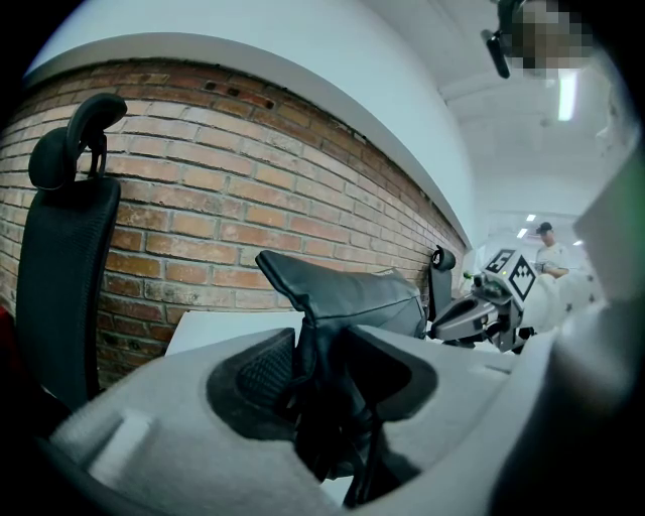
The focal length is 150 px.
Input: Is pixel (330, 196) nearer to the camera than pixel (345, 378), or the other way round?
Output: pixel (345, 378)
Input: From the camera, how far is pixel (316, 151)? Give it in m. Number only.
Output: 0.443
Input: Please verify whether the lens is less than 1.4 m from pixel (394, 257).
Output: yep
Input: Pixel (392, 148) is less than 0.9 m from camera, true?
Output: yep
